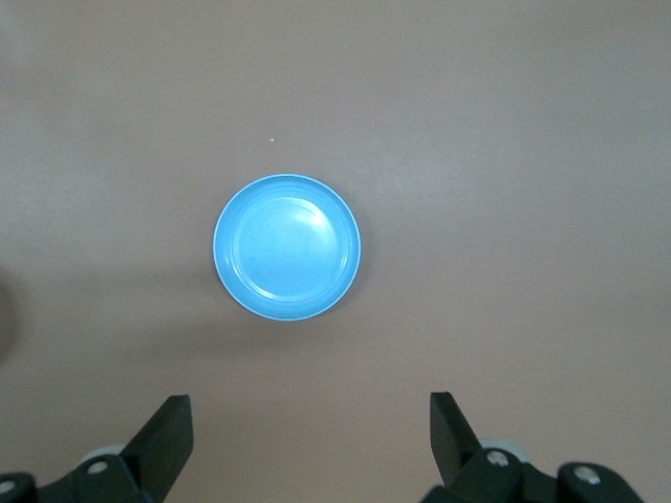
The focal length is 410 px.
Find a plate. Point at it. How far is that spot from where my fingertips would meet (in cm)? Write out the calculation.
Where the fingertips would meet: at (311, 400), depth ≈ 16.4 cm
Plate: at (287, 240), depth ≈ 55.7 cm
Ahead = object depth - fingertip depth = 55.7 - 16.4 = 39.3 cm
Right of the fingertips ≈ -5.8 cm
Down from the fingertips ≈ -7.7 cm
Total distance = √(ahead² + right² + down²) = √(39.3² + (-5.8)² + (-7.7)²) = 40.5 cm
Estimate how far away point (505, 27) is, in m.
0.54
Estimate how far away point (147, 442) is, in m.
0.12
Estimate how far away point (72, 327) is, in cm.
57.1
